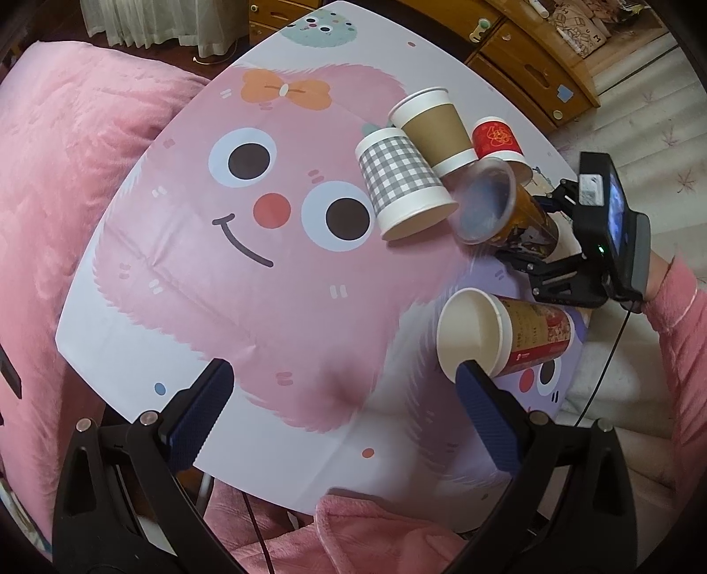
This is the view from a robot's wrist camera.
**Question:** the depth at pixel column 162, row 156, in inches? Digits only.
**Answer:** 8.8

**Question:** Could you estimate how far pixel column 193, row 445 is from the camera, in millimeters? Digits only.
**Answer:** 71

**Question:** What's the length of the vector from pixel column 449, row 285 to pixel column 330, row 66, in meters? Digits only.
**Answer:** 0.313

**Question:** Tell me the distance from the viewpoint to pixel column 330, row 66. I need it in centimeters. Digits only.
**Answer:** 27.3

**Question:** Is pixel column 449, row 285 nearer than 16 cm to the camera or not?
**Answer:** No.

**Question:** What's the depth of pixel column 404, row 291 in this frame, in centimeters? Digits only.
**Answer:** 26.6

